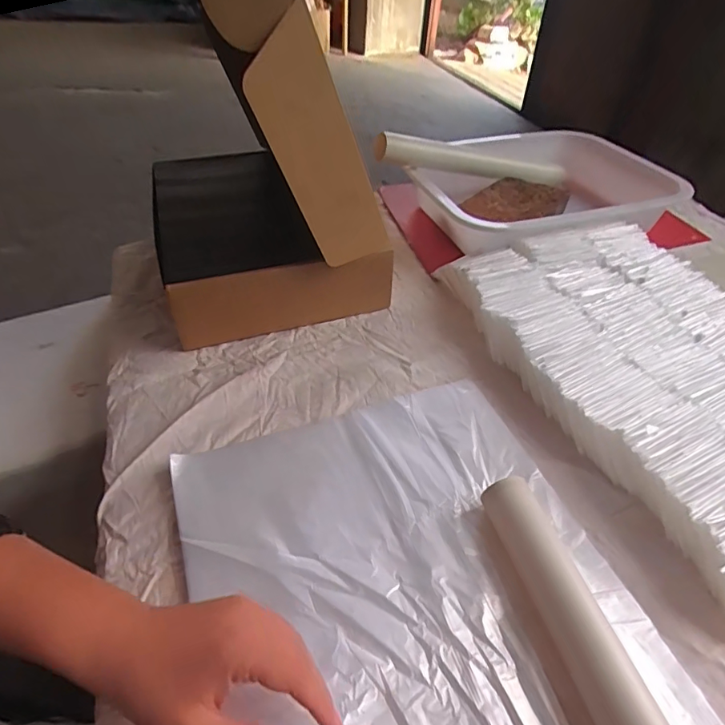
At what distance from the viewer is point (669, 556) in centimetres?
40.4

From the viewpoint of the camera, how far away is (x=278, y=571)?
371mm

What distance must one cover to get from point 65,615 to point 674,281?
654mm

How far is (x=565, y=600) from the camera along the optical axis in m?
0.35

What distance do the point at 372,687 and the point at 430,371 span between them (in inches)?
12.10

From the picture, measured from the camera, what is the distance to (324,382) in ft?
1.71

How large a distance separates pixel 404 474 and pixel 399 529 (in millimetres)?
49

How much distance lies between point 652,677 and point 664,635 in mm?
39

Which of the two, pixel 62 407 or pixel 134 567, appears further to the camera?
pixel 62 407

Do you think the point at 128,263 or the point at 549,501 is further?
the point at 128,263

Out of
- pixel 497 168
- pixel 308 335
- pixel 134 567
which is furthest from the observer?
pixel 497 168

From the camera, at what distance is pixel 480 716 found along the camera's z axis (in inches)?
12.31

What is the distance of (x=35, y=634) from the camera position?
0.25m

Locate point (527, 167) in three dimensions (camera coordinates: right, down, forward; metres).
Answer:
(0.293, -0.348, 0.872)

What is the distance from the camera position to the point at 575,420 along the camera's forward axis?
45.4cm

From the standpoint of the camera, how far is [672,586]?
0.39 meters

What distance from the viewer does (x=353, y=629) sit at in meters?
0.35

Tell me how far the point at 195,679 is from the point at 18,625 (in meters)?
0.10

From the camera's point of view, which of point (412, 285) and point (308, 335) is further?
point (412, 285)

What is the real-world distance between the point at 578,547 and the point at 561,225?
1.368 feet

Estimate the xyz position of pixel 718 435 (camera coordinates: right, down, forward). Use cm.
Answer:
(30.7, 6.3, 42.4)

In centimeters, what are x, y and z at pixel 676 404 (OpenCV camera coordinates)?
(28.7, 3.8, 44.8)

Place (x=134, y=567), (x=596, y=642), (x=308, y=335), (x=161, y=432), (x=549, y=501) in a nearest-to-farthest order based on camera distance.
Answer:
(x=596, y=642), (x=134, y=567), (x=549, y=501), (x=161, y=432), (x=308, y=335)
